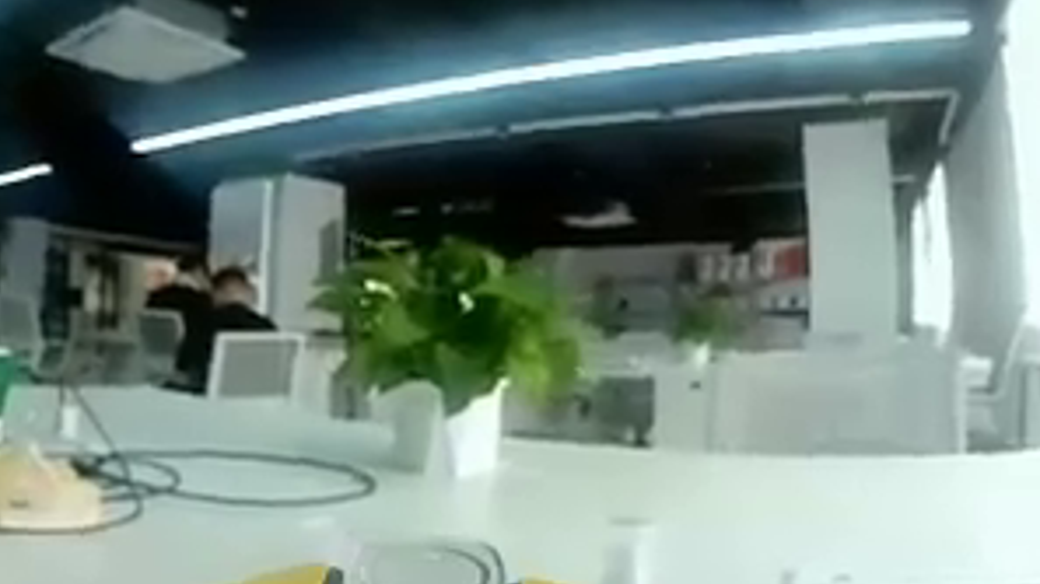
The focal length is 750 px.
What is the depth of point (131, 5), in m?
3.343
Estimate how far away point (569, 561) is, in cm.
58.3
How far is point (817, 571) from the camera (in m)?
0.506
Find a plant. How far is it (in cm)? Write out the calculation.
Pixel: (456, 316)
Edge pixels: (346, 342), (559, 298)
Size in pixels = sqrt((559 - 346)^2 + (342 - 298)^2) = 217 px
Real size: about 27.3 cm
Distance from the camera = focal length * real size / size in pixels = 750 * 27.3 / 217 = 94.4 cm
